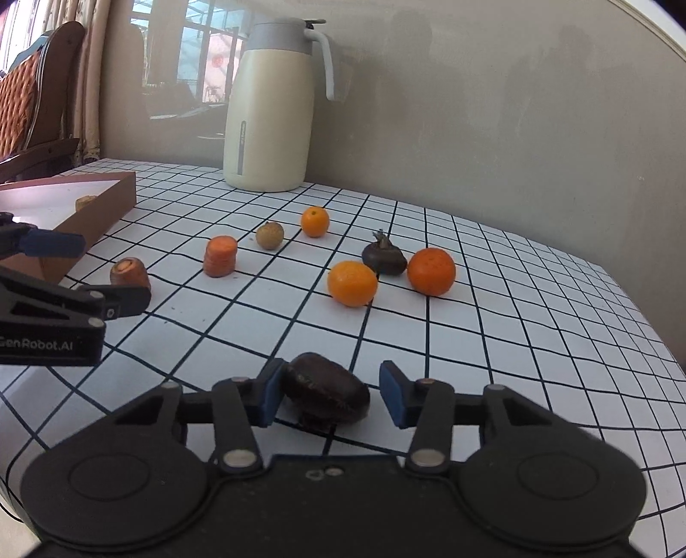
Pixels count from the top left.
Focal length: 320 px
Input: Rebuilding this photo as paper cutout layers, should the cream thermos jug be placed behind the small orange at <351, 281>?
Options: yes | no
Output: yes
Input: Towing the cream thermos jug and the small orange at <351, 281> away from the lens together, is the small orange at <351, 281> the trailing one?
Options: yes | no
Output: yes
